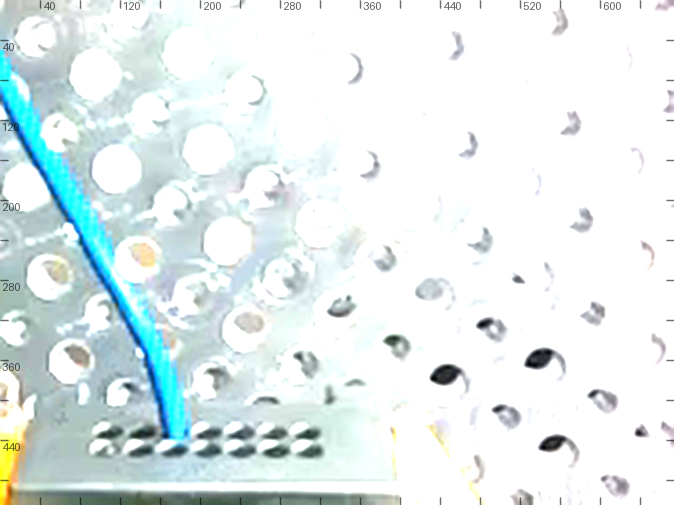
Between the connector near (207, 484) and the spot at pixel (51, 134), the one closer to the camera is the connector near (207, 484).
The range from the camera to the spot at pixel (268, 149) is 0.23m.
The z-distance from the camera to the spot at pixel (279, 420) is 0.12m.
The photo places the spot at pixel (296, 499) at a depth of 0.11m.
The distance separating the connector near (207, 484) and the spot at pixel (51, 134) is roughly 0.13m.
